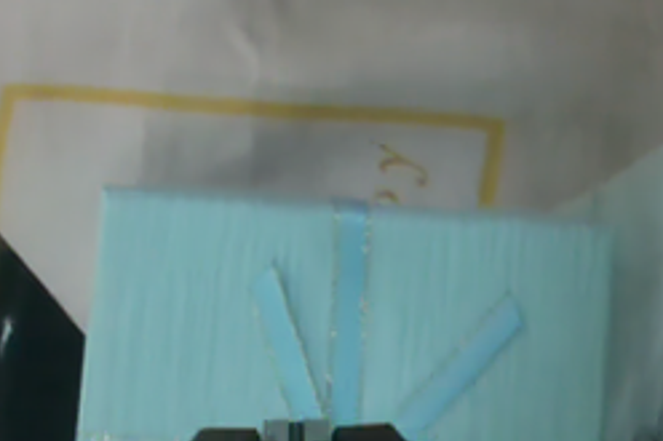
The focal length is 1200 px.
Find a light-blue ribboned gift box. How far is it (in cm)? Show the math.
Pixel: (348, 311)
Edge pixels: (87, 336), (602, 365)
Size in the image = sqrt((602 - 87)^2 + (365 - 336)^2) = 516 px
Actual size: about 14.8 cm
Distance from the camera = focal length * actual size / size in the image = 1200 * 14.8 / 516 = 34.4 cm
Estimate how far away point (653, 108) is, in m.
0.42
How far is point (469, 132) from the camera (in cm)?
42.0
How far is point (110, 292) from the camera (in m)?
0.34
